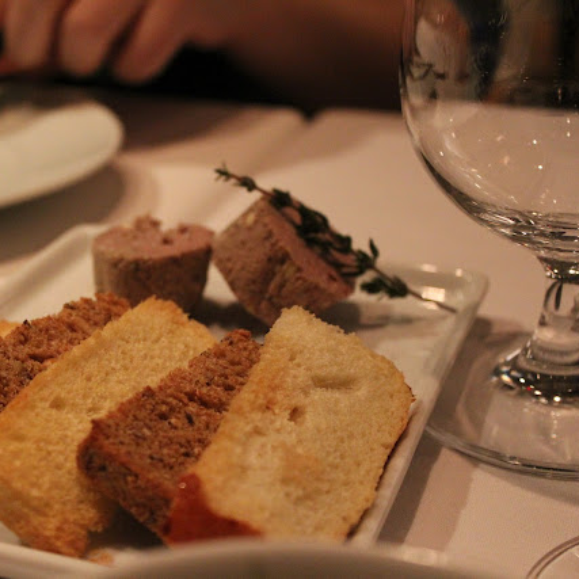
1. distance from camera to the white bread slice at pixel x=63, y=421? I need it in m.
The camera is separated from the white bread slice at pixel x=63, y=421 by 0.419 metres.
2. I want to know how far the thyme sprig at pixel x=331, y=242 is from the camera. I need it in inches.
The camera is separated from the thyme sprig at pixel x=331, y=242 by 20.9 inches.
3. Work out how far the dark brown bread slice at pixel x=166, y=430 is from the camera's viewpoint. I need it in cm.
The camera sees the dark brown bread slice at pixel x=166, y=430 at a depth of 40.9 centimetres.
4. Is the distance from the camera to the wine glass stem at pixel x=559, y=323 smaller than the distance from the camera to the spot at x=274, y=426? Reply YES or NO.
NO
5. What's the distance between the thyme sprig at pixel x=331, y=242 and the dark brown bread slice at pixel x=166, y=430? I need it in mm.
The vector from the thyme sprig at pixel x=331, y=242 to the dark brown bread slice at pixel x=166, y=430 has a length of 148 millimetres.
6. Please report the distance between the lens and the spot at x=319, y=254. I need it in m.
The spot at x=319, y=254 sits 0.529 metres from the camera.
